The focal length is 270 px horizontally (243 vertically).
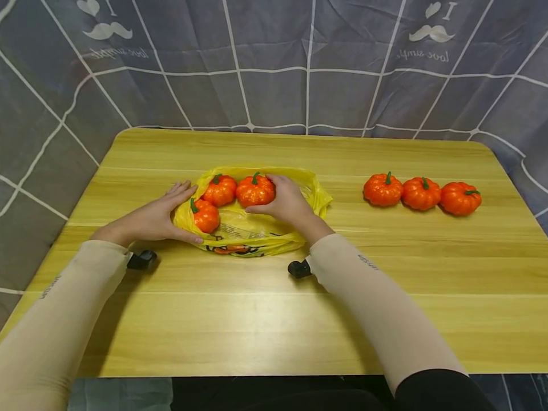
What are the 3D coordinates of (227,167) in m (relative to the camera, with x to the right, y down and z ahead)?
(-0.092, -0.084, 0.547)

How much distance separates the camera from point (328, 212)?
58.1 centimetres

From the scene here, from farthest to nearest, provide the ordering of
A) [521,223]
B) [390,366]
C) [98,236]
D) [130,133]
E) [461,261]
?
[130,133] → [521,223] → [461,261] → [98,236] → [390,366]

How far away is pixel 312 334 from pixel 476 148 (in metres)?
0.683

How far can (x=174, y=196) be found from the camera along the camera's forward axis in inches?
20.54

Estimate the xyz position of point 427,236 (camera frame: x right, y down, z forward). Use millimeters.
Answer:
(319, 73, 536)

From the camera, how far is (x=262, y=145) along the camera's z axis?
70.1 cm

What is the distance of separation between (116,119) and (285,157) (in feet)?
1.415

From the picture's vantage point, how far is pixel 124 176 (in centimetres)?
63.6

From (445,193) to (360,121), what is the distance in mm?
283

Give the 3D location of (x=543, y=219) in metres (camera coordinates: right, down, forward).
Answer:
(0.604, 0.034, 0.559)

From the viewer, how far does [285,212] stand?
1.556 feet

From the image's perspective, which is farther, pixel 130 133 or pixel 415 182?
pixel 130 133

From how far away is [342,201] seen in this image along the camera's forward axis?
0.597 m

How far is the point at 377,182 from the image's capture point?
563mm

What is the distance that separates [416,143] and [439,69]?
8.47 inches

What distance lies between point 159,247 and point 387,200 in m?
0.468

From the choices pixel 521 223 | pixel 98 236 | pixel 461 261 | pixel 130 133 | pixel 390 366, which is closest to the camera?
pixel 390 366

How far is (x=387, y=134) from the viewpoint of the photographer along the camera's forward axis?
0.711m

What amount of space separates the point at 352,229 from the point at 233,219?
24.9 cm

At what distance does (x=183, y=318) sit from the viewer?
456mm

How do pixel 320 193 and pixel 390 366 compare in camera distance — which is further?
pixel 320 193

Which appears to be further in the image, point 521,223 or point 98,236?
point 521,223
